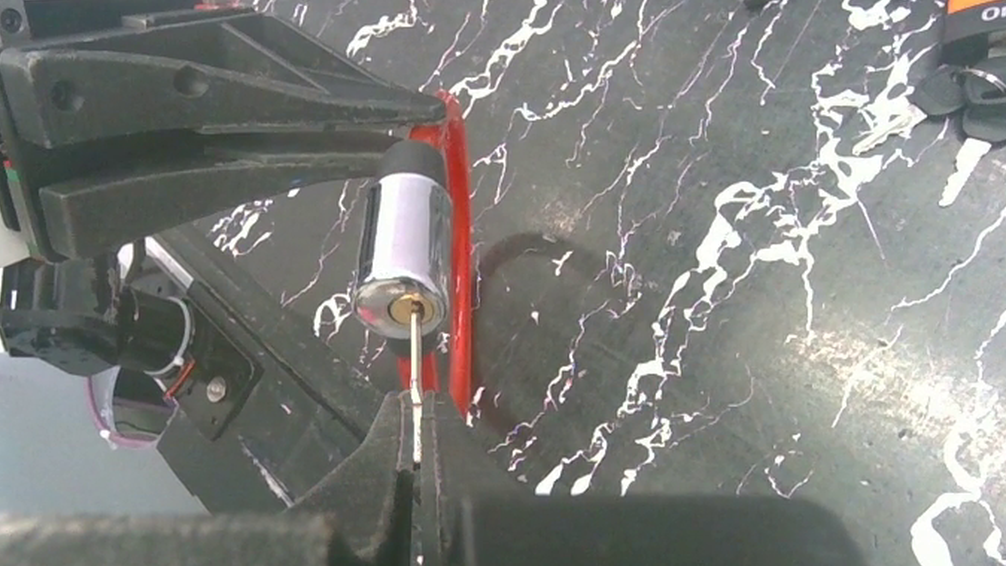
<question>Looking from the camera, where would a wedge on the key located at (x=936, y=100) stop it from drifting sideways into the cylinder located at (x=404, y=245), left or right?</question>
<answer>left</answer>
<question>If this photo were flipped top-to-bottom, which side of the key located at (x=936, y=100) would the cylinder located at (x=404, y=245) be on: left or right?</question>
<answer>left</answer>
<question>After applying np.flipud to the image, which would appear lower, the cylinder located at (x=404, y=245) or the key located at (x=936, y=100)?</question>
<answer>the key</answer>
